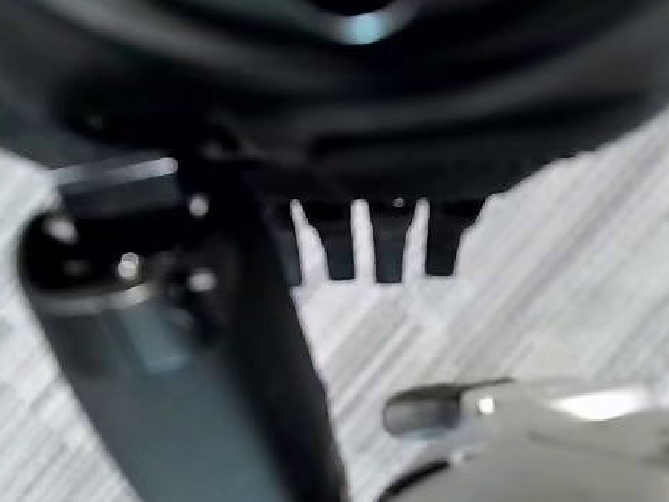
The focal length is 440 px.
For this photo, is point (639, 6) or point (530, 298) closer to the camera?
Looks like point (639, 6).
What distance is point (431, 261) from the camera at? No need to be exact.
16 centimeters or so.
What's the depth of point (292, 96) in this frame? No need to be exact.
Maybe 5 centimeters.
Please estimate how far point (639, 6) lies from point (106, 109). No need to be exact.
My estimate is 5 centimeters.
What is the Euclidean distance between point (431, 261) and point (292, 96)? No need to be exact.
Close to 12 centimeters.
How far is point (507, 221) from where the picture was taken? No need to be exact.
The depth is 58 centimeters.
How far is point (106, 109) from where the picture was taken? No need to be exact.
The camera is 5 centimeters from point (106, 109).
